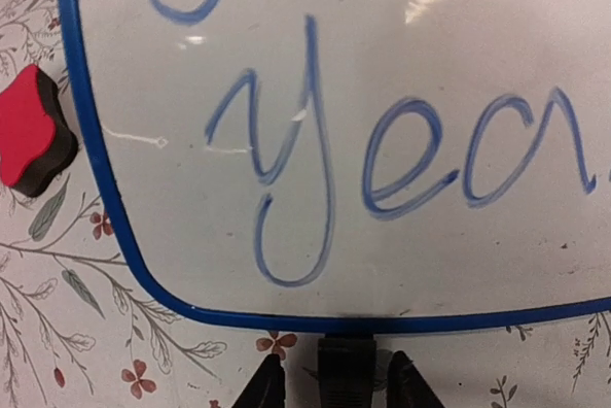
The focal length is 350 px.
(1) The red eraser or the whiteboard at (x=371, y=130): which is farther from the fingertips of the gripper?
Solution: red eraser
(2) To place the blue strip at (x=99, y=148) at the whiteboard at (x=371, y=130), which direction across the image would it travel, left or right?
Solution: right
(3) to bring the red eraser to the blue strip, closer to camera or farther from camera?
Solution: closer
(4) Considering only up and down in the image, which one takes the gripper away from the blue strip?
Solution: down
